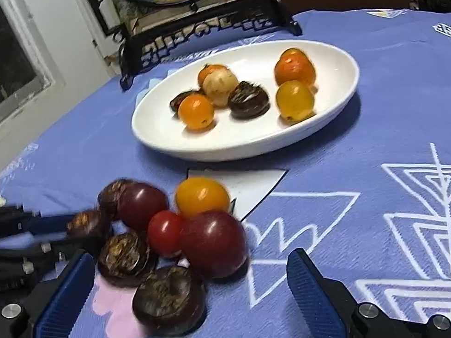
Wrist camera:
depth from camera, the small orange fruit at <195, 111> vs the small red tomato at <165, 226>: farther
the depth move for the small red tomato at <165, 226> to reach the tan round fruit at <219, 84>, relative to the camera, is farther
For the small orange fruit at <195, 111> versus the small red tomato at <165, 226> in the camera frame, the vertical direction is up.
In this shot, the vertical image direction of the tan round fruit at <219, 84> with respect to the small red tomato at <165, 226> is up.
